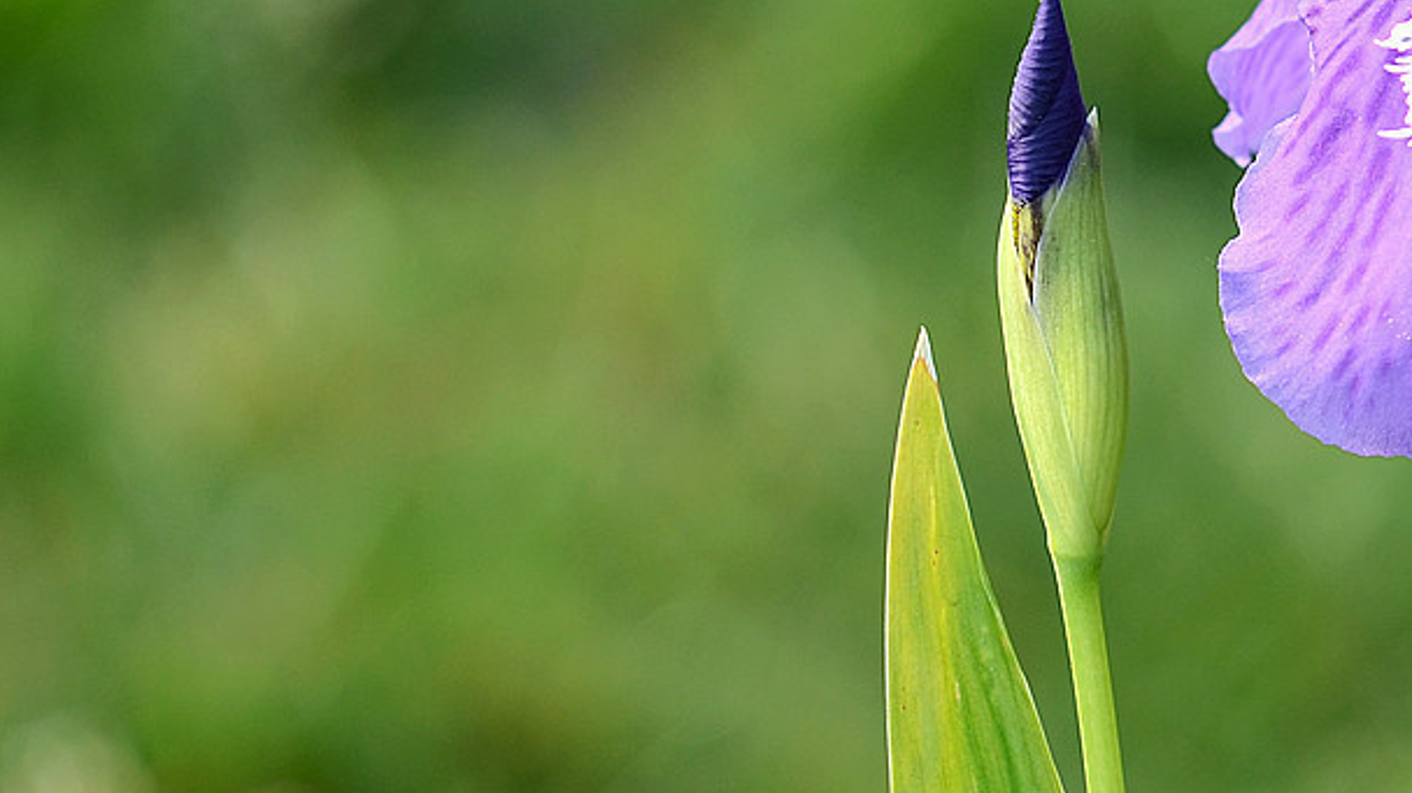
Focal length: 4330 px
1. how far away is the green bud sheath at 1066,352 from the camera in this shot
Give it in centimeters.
Its depth is about 31.8 centimeters.
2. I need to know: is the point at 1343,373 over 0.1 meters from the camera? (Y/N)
Y
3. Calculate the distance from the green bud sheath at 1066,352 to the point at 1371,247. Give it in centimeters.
approx 3.3 centimeters
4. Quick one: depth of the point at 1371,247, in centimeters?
I'd say 29.6 centimeters.
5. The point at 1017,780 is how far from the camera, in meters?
0.316 meters from the camera.
